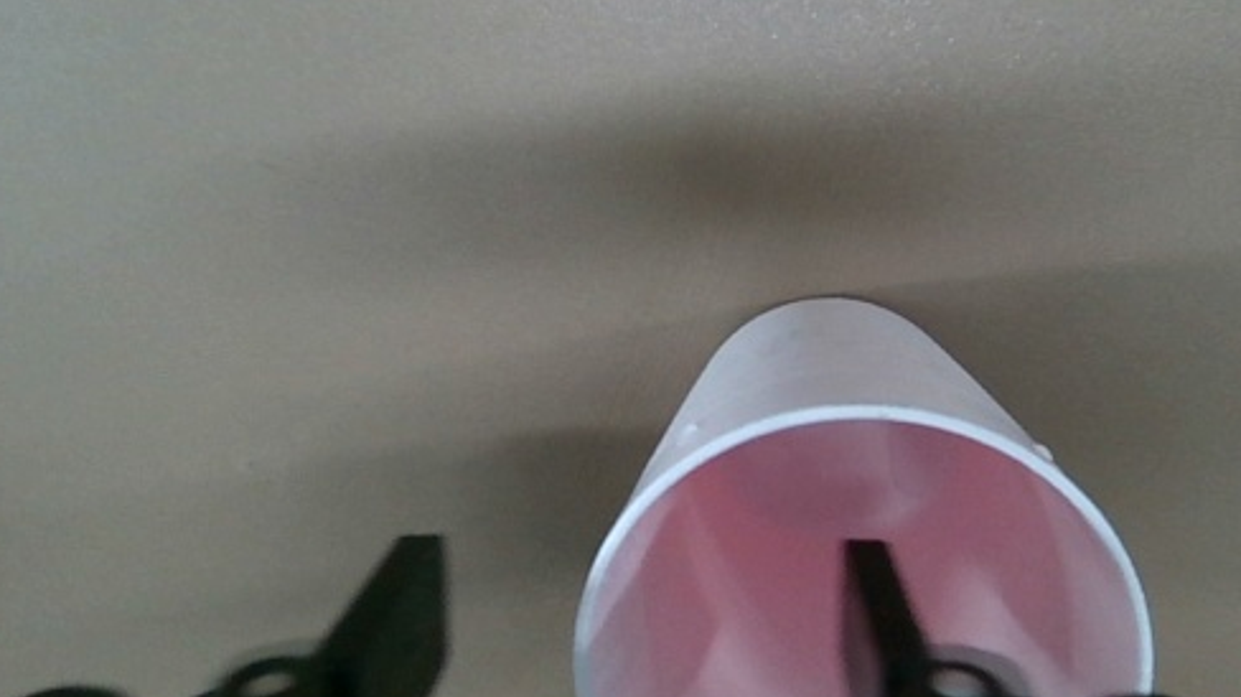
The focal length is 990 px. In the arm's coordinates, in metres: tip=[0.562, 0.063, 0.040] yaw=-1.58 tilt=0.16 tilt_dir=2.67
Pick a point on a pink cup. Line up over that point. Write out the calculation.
Pink cup: at (761, 609)
Spot straight below the gripper: (642, 584)
Gap right in the picture ~ 0.019 m
Gap up in the picture ~ -0.017 m
Picture right, in the arm's axes = (cos(yaw), sin(yaw)) = (cos(-1.58), sin(-1.58)) = (-0.009, -1.000)
Picture up, in the arm's axes = (-sin(yaw), cos(yaw)) = (1.000, -0.009)
Move = gap right * picture right + gap up * picture up = 0.019 * (-0.009, -1.000) + (-0.017) * (1.000, -0.009) = (-0.017, -0.019) m
Target = tip + move = (0.562, 0.063) + (-0.017, -0.019) = (0.545, 0.044) m
Length of the move = sqrt((-0.017)**2 + (-0.019)**2) = 0.025 m
Lined up before the move (within 0.02 m)? 0.025 >= 0.02, so no
